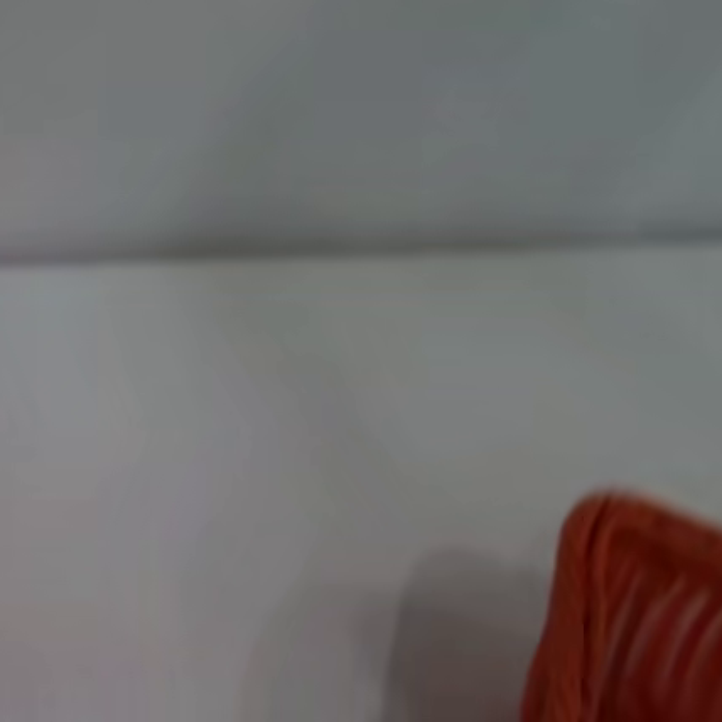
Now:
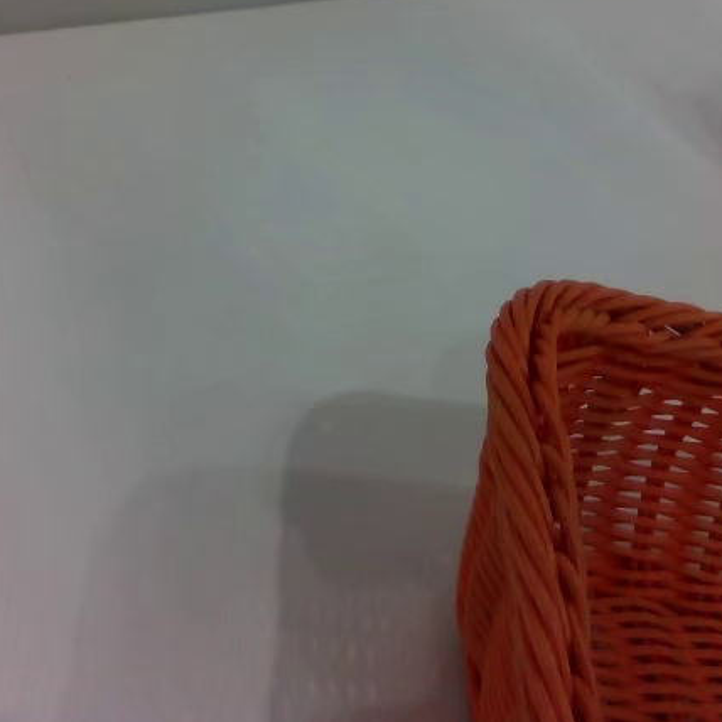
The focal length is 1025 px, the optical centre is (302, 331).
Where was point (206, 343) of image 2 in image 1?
[375, 511]
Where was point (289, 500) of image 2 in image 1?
[423, 639]
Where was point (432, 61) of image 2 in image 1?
[571, 319]
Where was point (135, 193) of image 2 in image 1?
[336, 390]
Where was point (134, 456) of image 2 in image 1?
[316, 584]
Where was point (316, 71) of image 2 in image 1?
[479, 315]
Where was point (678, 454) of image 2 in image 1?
[720, 656]
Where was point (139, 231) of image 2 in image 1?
[335, 420]
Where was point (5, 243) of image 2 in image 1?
[243, 414]
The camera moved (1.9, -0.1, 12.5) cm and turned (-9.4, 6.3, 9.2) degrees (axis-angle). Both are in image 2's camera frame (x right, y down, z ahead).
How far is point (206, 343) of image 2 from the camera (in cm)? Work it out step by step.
In image 1: (375, 511)
Lens distortion: small
With the camera's turn undone = (375, 511) rotated by (9.4, -6.3, -9.2) degrees = (276, 337)
Disparity in x = 276 - 206 = 70 px
Pixels from centre = 276 - 302 = -26 px
Depth = (focal length · move right - pixels from centre · move ahead) / disparity = (1025 · 1.9 - (-26) · 12.5) / 70 = (1947.5 - (-325)) / 70 = 2272.5 / 70 = 32.5 cm
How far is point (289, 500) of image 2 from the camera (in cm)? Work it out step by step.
In image 1: (423, 639)
Lens distortion: small
With the camera's turn undone = (423, 639) rotated by (9.4, -6.3, -9.2) degrees = (340, 448)
Disparity in y = 448 - 500 = -52 px
Pixels from centre = 448 - 331 = 117 px
Depth = (focal length · move down - pixels from centre · move ahead) / disparity = (1025 · (-0.1) - 117 · 12.5) / (-52) = (-102.5 - 1462.5) / (-52) = -1565 / (-52) = 30.1 cm
